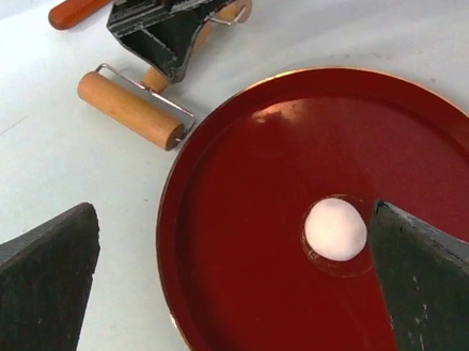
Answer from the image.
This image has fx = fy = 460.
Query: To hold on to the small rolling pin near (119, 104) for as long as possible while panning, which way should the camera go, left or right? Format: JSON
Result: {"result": "left"}
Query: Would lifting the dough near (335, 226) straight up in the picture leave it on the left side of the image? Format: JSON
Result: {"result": "no"}
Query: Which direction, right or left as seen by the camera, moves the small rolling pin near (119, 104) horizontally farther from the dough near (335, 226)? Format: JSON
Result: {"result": "left"}
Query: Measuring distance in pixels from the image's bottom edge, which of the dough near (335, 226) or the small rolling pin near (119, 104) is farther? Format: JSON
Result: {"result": "the small rolling pin"}
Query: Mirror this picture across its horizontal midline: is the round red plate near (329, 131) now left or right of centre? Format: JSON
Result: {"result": "right"}
